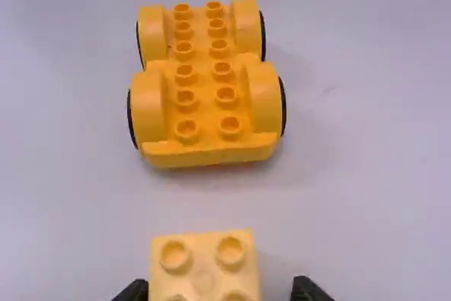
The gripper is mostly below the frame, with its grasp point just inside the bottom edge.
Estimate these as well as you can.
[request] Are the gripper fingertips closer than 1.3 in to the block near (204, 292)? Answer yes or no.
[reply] Yes
